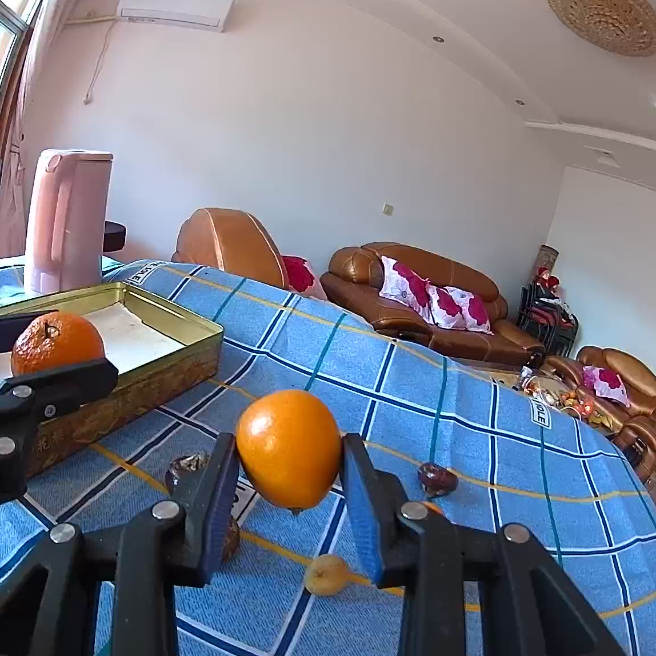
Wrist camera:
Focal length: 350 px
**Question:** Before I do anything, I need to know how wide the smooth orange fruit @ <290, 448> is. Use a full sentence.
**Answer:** In reality, the smooth orange fruit @ <290, 448> is 3.1cm wide.

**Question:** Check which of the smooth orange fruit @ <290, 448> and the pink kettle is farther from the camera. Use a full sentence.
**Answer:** Comparing the smooth orange fruit @ <290, 448> with the pink kettle, the object at greater depth is the pink kettle.

